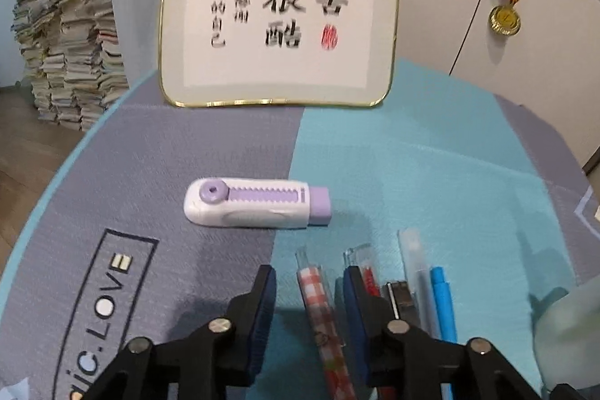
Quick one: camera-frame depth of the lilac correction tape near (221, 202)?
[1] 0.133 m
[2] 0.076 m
1
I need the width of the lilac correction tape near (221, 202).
0.025 m
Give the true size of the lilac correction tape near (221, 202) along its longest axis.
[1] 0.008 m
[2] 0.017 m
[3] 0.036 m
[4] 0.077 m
4
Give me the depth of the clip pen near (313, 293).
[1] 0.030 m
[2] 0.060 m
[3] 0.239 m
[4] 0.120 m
4
